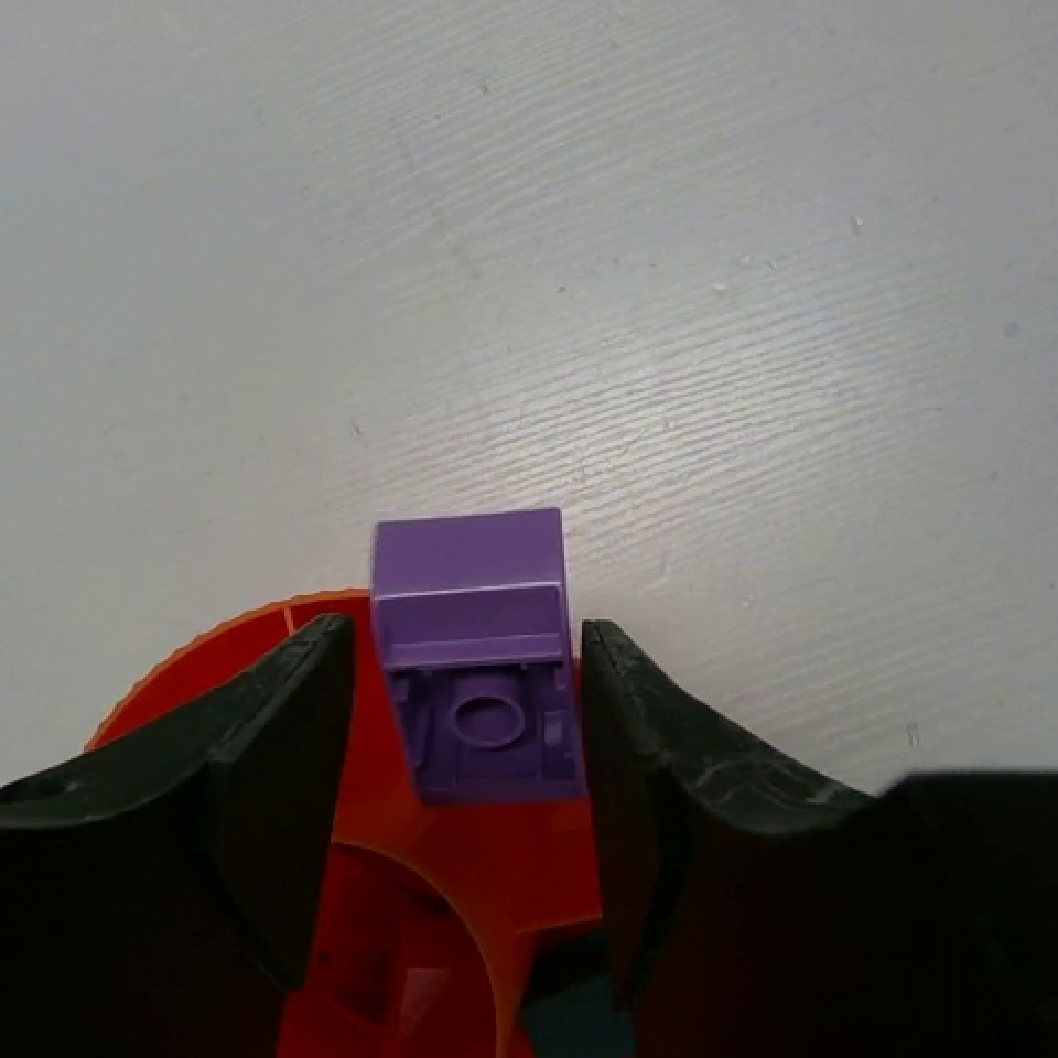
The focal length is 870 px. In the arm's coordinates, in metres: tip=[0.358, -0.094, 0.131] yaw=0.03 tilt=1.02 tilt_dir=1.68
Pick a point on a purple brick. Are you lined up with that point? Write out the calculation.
Purple brick: at (470, 589)
Where the gripper would land, going straight down: (463, 634)
Offset right in the image ≈ 0.004 m
Offset up in the image ≈ 0.007 m
Image right, in the arm's axes = (cos(yaw), sin(yaw)) = (cos(0.03), sin(0.03)) = (1.000, 0.030)
Image up, in the arm's axes = (-sin(yaw), cos(yaw)) = (-0.030, 1.000)
Move = offset right × image right + offset up × image up = 0.004 × (1.000, 0.030) + 0.007 × (-0.030, 1.000) = (0.004, 0.007) m
New position = tip + move = (0.358, -0.094) + (0.004, 0.007) = (0.362, -0.087) m
Distance to move = √(0.004² + 0.007²) = 0.008 m
Lined up (within 0.02 m)? 0.008 < 0.02, so yes
